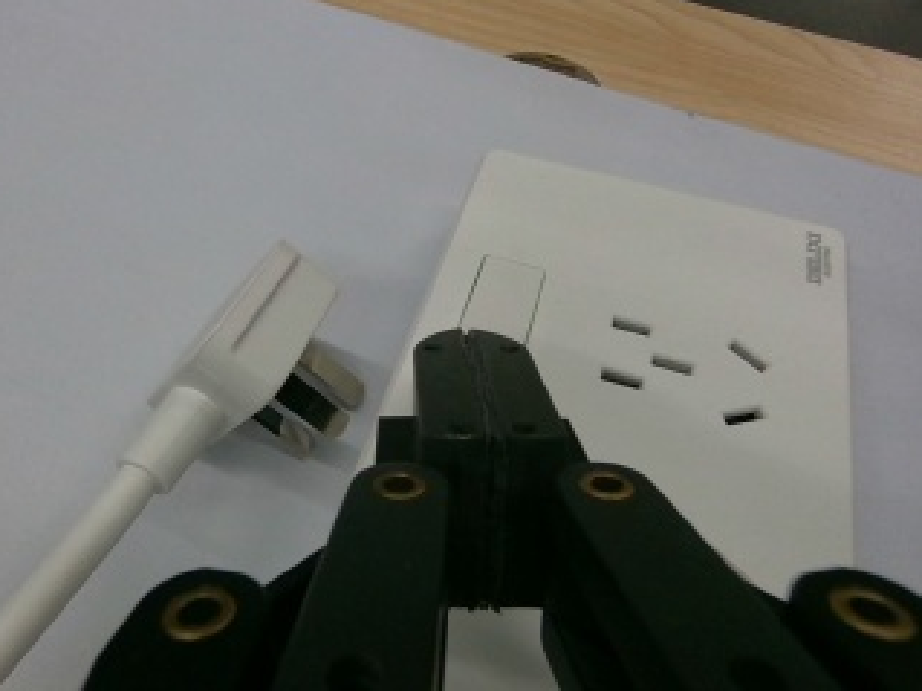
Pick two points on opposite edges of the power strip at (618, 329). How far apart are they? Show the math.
Actual size: about 8.5 cm
Edge pixels: (445, 254), (847, 430)
Size in the image = sqrt((847 - 445)^2 + (430 - 254)^2) = 439 px
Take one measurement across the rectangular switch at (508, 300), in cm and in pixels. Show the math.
Actual size: about 1.4 cm
Edge pixels: (468, 290), (536, 307)
Size in the image = sqrt((536 - 468)^2 + (307 - 290)^2) = 70 px
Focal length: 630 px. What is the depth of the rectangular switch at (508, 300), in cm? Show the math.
Depth = focal length * actual size / size in the image = 630 * 1.4 / 70 = 12.6 cm
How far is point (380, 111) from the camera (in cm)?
19.7
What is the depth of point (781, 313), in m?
0.13
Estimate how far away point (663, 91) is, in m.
0.23
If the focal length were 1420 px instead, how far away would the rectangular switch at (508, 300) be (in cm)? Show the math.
Depth = focal length * actual size / size in the image = 1420 * 1.4 / 70 = 28.4 cm
